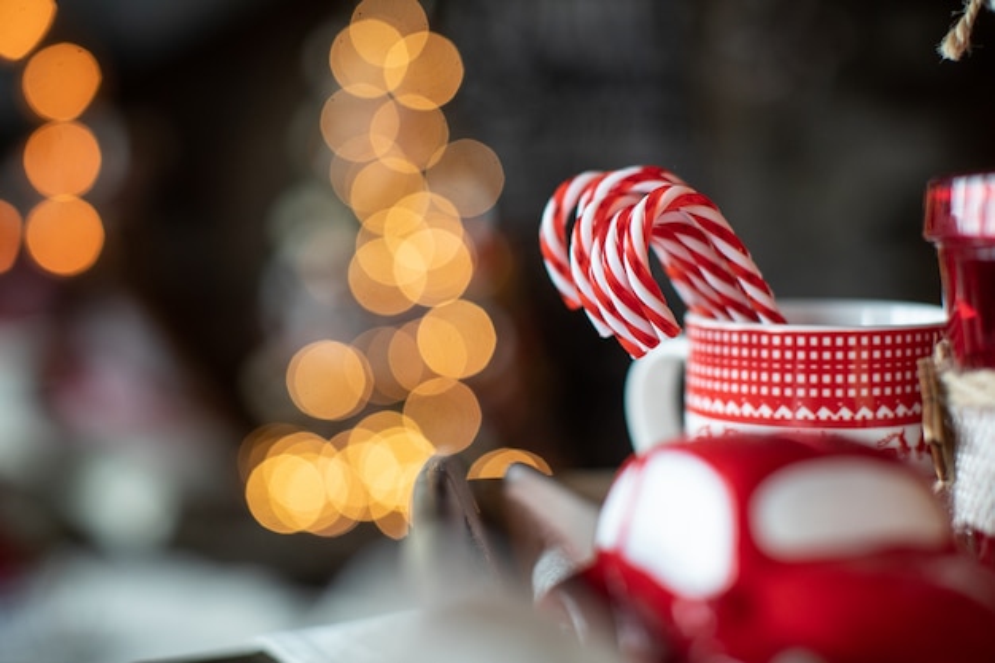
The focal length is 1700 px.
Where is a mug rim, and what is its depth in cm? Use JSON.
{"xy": [835, 307], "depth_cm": 57.5}
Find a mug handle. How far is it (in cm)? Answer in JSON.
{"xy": [655, 395], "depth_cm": 60.4}
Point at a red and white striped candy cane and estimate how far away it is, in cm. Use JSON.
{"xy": [598, 223], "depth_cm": 53.1}
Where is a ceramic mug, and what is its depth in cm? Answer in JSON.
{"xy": [790, 376], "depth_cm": 51.9}
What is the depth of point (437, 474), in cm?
49.6
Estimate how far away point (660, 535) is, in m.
0.418
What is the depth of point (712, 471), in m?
0.413
